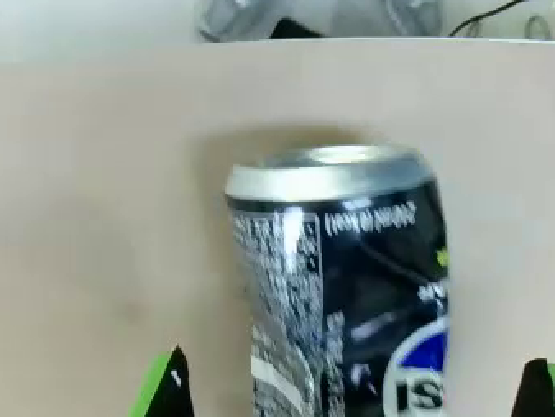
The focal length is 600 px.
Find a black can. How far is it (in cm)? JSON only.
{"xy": [339, 232], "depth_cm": 12.7}
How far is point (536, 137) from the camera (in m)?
0.189
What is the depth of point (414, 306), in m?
0.138
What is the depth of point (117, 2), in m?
0.819
